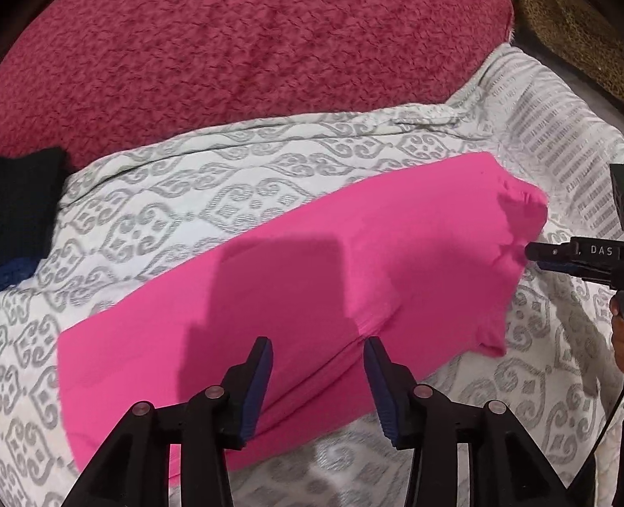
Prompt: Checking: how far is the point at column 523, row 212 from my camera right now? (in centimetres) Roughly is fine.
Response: The camera sees the point at column 523, row 212 at a depth of 25 cm.

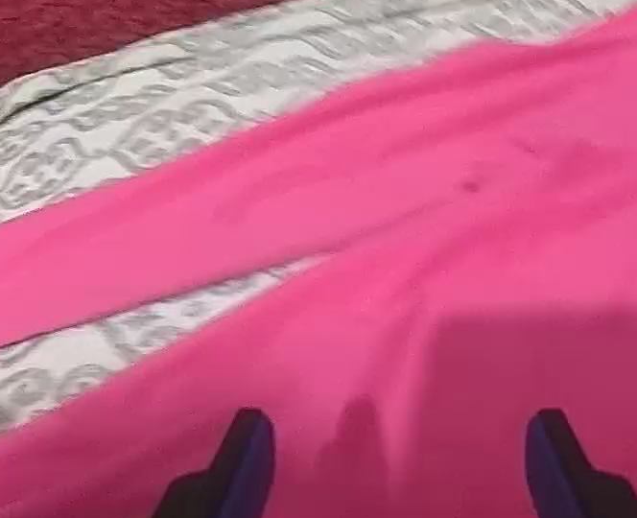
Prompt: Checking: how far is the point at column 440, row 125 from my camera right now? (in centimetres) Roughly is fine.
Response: The camera sees the point at column 440, row 125 at a depth of 31 cm.

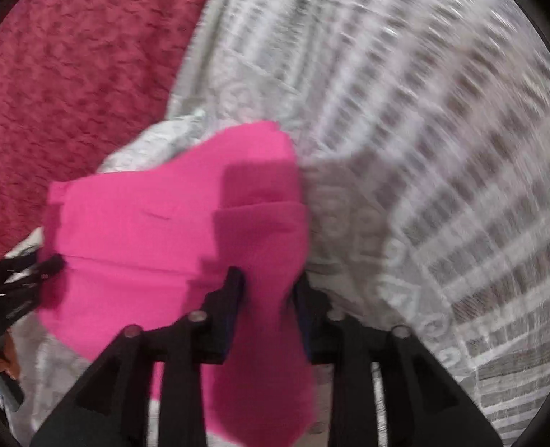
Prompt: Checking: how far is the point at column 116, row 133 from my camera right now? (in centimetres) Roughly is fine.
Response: The camera sees the point at column 116, row 133 at a depth of 17 cm.

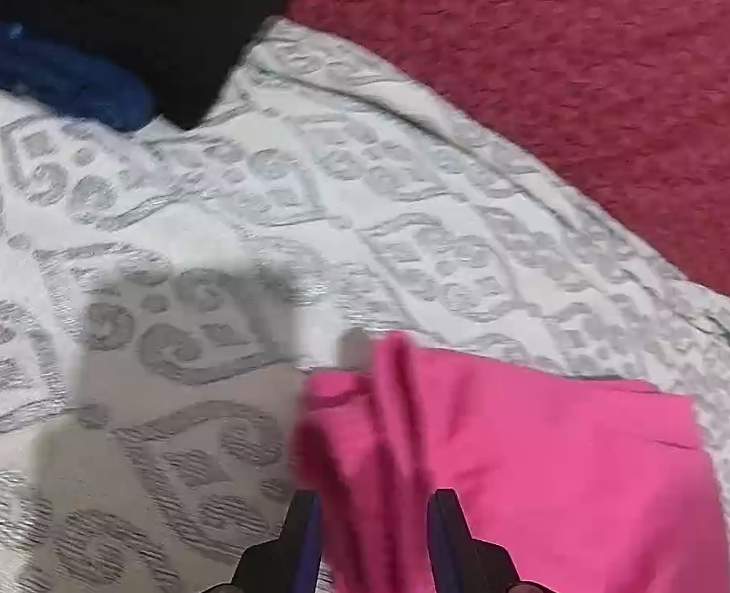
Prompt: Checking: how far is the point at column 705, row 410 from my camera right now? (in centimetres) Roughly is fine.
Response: The camera sees the point at column 705, row 410 at a depth of 38 cm.

